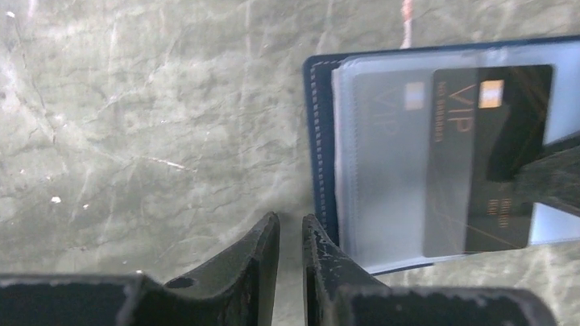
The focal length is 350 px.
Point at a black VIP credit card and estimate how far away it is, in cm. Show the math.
Position in the image: (491, 100)
Edges: (482, 251), (493, 67)
Span in the image = √((493 - 482)² + (251 - 67)²) = 184 px
Actual span ≈ 8.9 cm
Distance from the camera = focal length · actual span / span in the image = 350 · 8.9 / 184 = 16.9 cm
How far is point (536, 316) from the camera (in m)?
0.032
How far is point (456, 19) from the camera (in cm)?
14.9
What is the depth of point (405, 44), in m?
0.148
